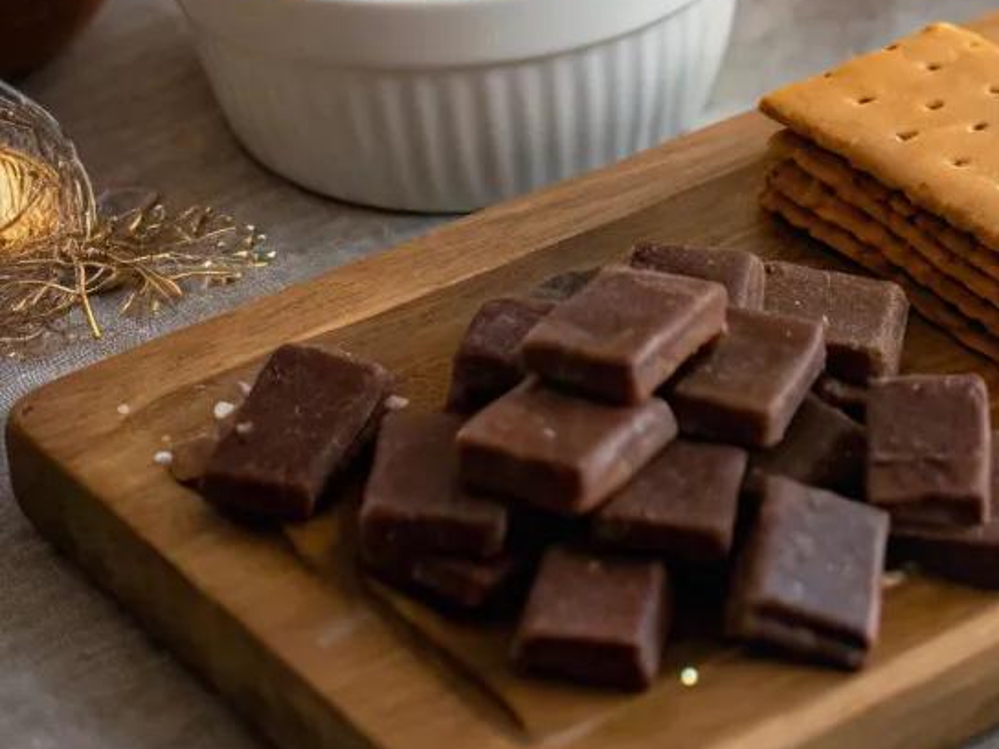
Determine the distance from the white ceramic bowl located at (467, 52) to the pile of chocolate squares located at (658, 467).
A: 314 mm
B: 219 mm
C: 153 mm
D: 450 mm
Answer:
C
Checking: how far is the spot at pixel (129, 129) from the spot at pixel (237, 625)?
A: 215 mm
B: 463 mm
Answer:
A
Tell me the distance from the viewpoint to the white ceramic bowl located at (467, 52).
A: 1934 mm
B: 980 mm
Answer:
B
